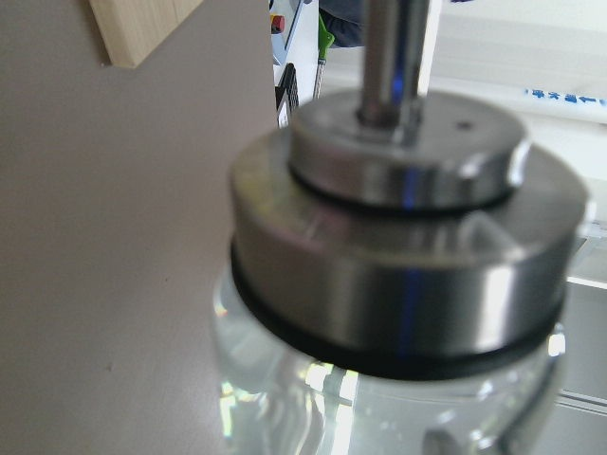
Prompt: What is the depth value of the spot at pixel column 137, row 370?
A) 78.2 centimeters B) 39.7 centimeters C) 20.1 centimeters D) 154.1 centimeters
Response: B

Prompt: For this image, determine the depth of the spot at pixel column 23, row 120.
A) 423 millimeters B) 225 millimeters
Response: B

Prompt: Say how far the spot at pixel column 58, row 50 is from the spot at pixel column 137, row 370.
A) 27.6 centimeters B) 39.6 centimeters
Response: A

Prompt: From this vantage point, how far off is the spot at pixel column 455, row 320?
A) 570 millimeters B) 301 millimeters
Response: B

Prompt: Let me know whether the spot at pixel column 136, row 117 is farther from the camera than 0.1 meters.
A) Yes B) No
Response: A

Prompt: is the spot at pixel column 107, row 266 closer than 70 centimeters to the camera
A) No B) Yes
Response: B

